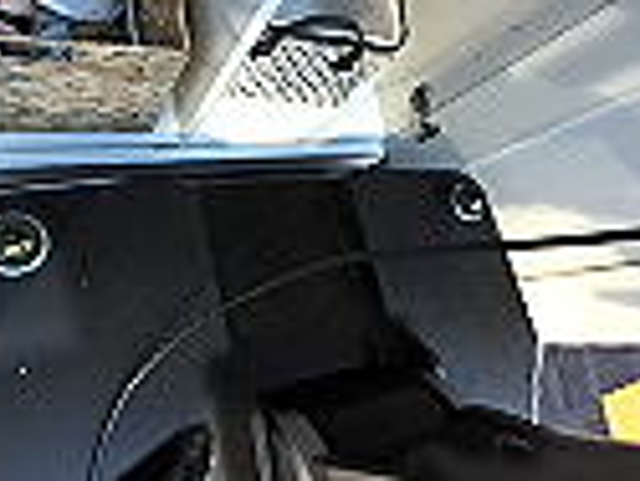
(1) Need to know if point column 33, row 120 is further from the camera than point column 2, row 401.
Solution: Yes
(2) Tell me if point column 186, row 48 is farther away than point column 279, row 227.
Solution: No
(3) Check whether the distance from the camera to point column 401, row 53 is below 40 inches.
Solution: Yes
